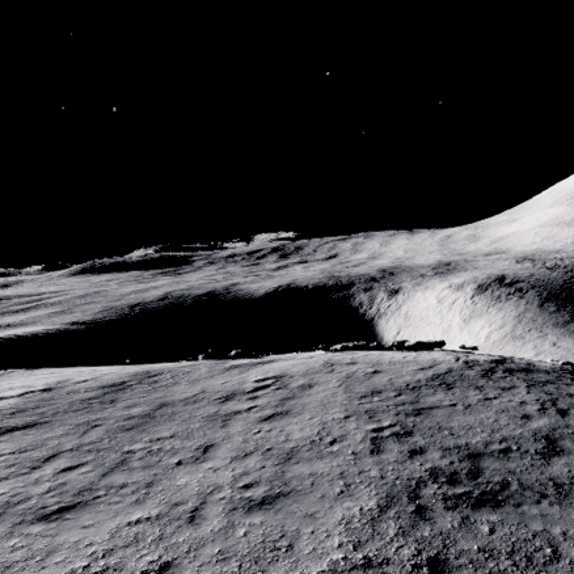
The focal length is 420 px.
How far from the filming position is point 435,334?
75.3 metres

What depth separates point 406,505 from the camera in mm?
7565

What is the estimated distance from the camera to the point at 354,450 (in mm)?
9680

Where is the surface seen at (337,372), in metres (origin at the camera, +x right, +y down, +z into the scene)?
(1.89, 3.41, 15.95)

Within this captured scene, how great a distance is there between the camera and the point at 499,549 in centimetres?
646

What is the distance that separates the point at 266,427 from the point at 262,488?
9.65ft

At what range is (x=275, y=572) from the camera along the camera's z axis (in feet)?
19.6

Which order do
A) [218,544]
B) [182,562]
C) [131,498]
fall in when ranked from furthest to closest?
[131,498]
[218,544]
[182,562]

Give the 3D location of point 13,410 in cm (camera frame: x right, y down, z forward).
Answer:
(-973, 449, 1398)

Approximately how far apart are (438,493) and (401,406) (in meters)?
4.39

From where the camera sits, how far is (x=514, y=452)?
957cm

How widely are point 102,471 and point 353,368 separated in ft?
32.9

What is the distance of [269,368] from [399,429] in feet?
24.1

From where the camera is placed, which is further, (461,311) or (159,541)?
(461,311)

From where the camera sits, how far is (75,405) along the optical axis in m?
14.1

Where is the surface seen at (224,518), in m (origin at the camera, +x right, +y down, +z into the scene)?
(-1.15, 4.29, 7.29)

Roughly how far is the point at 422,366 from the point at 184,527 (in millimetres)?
12060

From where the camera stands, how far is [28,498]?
27.0 feet

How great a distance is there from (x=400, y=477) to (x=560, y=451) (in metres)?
4.05

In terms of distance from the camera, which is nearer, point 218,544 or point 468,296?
point 218,544

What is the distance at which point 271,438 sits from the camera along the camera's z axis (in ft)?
34.4

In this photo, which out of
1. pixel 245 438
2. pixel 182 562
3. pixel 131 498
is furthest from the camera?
pixel 245 438

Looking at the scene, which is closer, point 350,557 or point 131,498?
point 350,557
